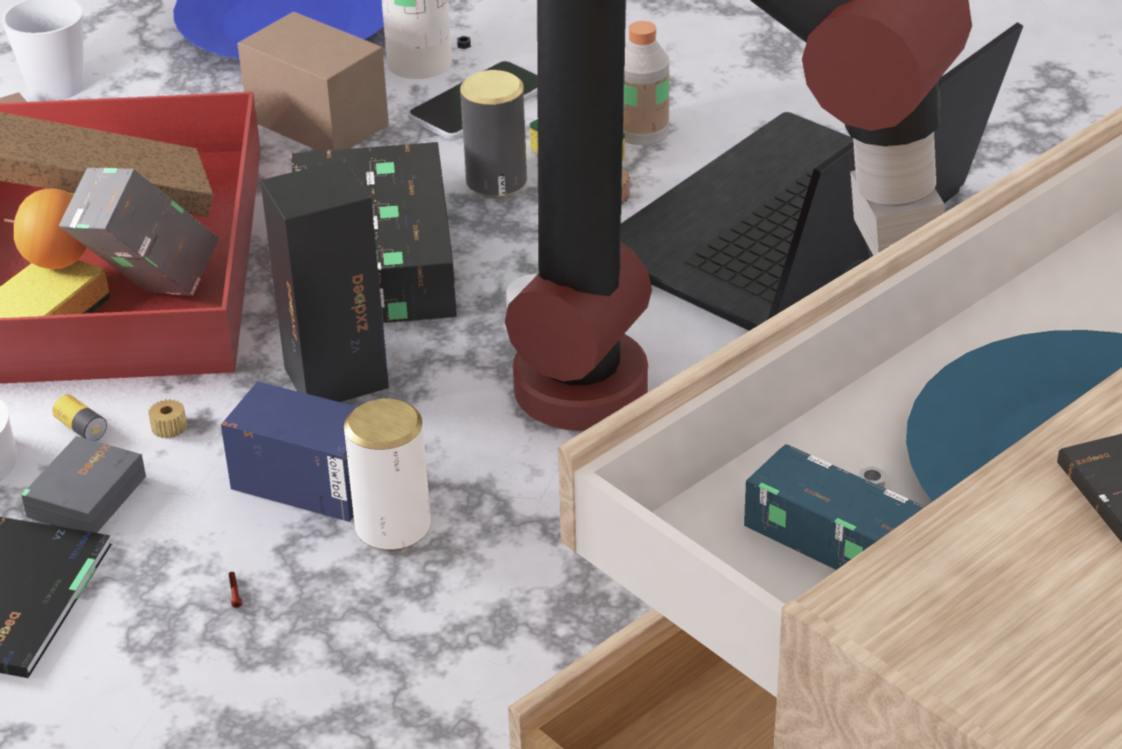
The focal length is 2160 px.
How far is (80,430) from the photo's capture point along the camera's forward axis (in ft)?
6.522

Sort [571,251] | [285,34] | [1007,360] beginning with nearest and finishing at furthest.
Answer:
1. [1007,360]
2. [571,251]
3. [285,34]

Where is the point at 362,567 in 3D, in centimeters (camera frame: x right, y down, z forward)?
(-17.1, 16.6, 185.8)

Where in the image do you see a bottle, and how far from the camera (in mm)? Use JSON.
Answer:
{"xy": [645, 86], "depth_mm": 2336}

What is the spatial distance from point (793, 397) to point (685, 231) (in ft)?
2.751

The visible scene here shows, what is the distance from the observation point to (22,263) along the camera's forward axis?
7.299 feet

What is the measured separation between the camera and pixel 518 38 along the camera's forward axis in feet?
8.452

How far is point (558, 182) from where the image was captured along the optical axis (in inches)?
73.17

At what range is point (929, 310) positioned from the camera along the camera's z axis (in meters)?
1.474

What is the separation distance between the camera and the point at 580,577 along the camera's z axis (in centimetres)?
184.2

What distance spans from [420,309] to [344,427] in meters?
0.270

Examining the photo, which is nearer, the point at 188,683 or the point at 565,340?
the point at 188,683

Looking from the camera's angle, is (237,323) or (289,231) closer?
(289,231)

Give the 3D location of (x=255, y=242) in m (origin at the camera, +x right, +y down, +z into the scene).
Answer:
(-0.318, -0.137, 2.250)

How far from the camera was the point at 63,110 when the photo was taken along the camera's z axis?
2344 millimetres

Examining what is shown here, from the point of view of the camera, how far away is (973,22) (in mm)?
2581

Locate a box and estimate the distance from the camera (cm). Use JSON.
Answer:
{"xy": [139, 231], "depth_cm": 207.9}

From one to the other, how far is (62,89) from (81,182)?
0.414 metres

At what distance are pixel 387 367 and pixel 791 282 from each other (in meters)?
0.395
